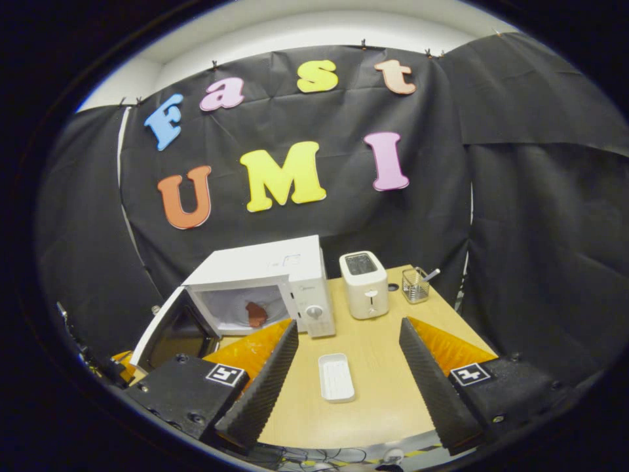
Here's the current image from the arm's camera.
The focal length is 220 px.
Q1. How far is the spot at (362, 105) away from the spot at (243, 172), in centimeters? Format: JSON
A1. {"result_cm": 66.6}

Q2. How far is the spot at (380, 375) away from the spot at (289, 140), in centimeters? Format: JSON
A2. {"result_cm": 104.9}

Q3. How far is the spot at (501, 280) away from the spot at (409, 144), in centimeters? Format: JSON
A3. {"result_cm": 91.0}

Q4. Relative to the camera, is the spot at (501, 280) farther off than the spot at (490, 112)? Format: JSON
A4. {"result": true}

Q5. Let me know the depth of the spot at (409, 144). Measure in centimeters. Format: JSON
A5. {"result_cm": 81.6}

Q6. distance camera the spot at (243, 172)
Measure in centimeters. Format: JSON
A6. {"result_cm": 89.7}

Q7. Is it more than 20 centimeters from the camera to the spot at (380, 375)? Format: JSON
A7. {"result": true}

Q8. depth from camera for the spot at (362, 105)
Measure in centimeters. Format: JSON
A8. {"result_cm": 79.7}

